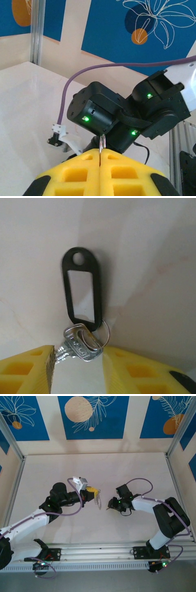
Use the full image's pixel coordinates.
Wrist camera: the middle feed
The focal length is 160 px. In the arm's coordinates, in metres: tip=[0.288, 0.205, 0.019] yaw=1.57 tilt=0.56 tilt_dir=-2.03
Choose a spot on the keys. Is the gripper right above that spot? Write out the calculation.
Keys: pixel (78, 346)
Where the gripper would land: (82, 349)
Offset right in the image ≈ -0.003 m
Offset up in the image ≈ 0.002 m
Image right, in the arm's axes = (cos(yaw), sin(yaw)) = (cos(1.57), sin(1.57)) = (0.001, 1.000)
Image up, in the arm's axes = (-sin(yaw), cos(yaw)) = (-1.000, 0.001)
Move = offset right × image right + offset up × image up = -0.003 × (0.001, 1.000) + 0.002 × (-1.000, 0.001) = (-0.002, -0.003) m
Goal = tip + move = (0.288, 0.205) + (-0.002, -0.003) = (0.286, 0.202) m
Distance to move = √((-0.002)² + (-0.003)²) = 0.004 m
Lined up (within 0.02 m)? 0.004 < 0.02, so yes
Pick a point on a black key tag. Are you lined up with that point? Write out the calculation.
Black key tag: pixel (81, 290)
Where the gripper would land: (82, 349)
Offset right in the image ≈ -0.003 m
Offset up in the image ≈ 0.036 m
Image right, in the arm's axes = (cos(yaw), sin(yaw)) = (cos(1.57), sin(1.57)) = (0.001, 1.000)
Image up, in the arm's axes = (-sin(yaw), cos(yaw)) = (-1.000, 0.001)
Move = offset right × image right + offset up × image up = -0.003 × (0.001, 1.000) + 0.036 × (-1.000, 0.001) = (-0.036, -0.003) m
Goal = tip + move = (0.288, 0.205) + (-0.036, -0.003) = (0.252, 0.202) m
Distance to move = √((-0.036)² + (-0.003)²) = 0.036 m
Lined up (within 0.02 m)? 0.036 ≥ 0.02, so no
